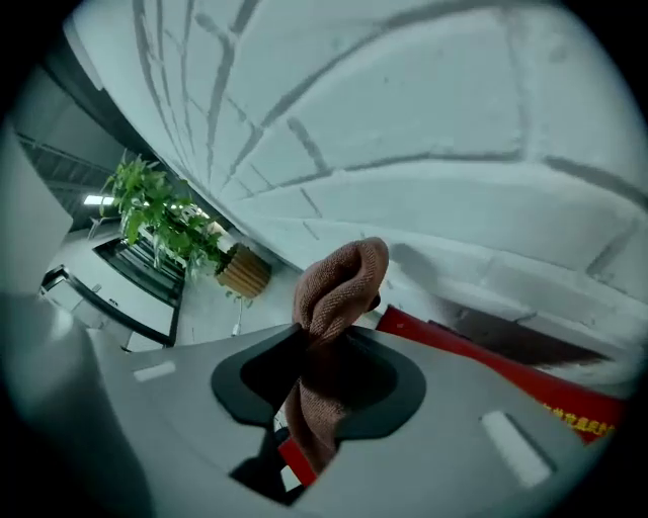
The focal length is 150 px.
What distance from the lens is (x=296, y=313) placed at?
0.334 ft

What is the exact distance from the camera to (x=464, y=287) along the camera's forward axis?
0.115 m

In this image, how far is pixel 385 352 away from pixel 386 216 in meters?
0.096

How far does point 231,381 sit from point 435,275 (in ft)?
0.578

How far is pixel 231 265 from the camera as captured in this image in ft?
3.445

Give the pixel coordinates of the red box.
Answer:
[548,387]

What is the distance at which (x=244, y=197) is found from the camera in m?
0.361

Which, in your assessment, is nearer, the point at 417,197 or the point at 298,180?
the point at 417,197

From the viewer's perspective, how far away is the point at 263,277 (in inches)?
49.37

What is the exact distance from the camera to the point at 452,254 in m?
0.097

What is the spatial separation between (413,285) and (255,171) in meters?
0.267

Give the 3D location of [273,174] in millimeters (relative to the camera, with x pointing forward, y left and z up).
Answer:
(168, 61, 99)

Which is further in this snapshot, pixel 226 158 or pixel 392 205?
pixel 226 158

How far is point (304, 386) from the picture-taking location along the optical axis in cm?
9.0

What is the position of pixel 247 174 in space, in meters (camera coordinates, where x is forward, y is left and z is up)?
(0.217, 0.125, 0.133)

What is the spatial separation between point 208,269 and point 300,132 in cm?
134.4

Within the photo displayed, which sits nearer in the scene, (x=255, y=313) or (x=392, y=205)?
(x=392, y=205)

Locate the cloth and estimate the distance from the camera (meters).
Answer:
(340, 287), 0.097 meters

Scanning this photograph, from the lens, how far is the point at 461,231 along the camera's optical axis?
0.077 meters
